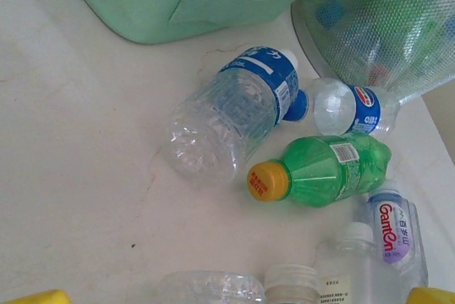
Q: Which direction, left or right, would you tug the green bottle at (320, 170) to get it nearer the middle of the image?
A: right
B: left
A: B
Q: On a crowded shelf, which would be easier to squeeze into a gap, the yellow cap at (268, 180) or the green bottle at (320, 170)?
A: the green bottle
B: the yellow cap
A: B
